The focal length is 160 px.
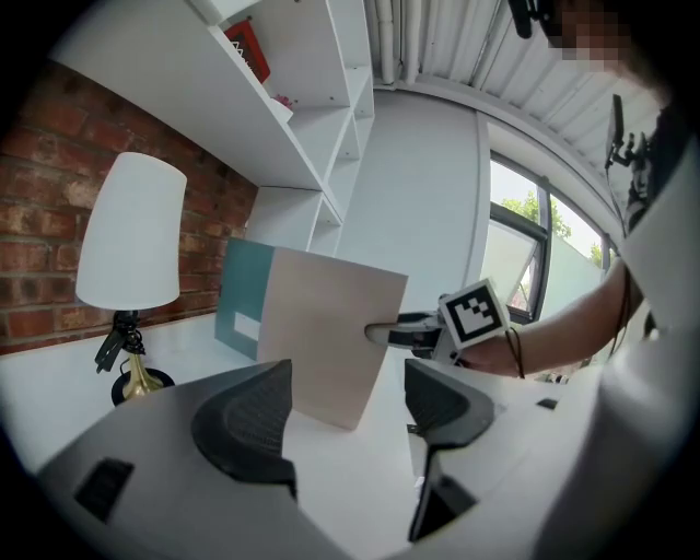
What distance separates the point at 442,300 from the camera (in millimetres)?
177

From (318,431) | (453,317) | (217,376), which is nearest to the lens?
(217,376)

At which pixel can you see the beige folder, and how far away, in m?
[323,334], 0.273 m

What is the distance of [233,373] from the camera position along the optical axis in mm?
62

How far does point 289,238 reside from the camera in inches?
17.40

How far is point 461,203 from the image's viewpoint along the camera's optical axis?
3.011 ft

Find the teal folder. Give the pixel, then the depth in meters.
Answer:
(243, 301), 0.399 meters

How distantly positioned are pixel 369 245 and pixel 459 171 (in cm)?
86.6

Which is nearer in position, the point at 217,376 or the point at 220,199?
the point at 217,376

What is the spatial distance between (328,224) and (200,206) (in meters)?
0.483

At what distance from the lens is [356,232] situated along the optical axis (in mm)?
1016

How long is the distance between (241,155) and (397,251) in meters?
0.889

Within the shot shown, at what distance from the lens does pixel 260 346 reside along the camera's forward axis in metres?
0.303

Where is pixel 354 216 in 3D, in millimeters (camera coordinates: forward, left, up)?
(1017, -42, 408)

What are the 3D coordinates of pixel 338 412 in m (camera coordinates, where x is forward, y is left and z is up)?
(0.275, 0.020, -0.264)

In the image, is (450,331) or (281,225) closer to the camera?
(450,331)

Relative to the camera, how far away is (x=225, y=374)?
59 millimetres

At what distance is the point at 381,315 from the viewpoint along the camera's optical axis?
25.2cm

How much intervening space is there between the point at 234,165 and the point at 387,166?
38.57 inches
